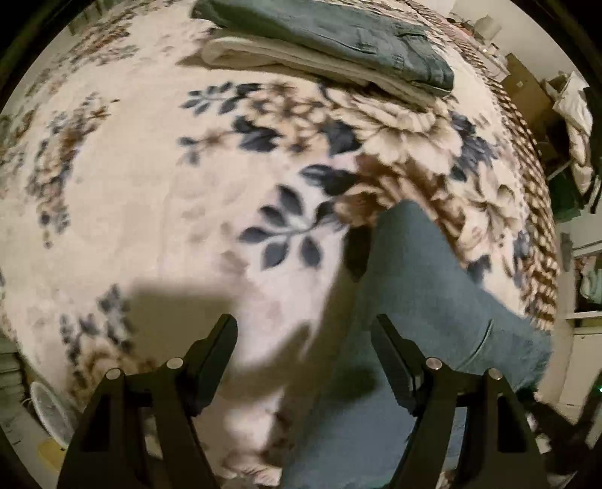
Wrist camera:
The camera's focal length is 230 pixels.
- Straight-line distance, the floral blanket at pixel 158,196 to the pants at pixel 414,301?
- 23.1 centimeters
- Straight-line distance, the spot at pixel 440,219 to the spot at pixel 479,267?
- 7.5 centimeters
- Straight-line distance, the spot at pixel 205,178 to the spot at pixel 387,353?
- 18.9 centimeters
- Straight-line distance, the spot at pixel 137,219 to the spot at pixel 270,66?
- 23.4 centimeters
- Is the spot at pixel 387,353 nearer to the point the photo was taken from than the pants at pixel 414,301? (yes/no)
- yes
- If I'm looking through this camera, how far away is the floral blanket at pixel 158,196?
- 17.4 centimeters
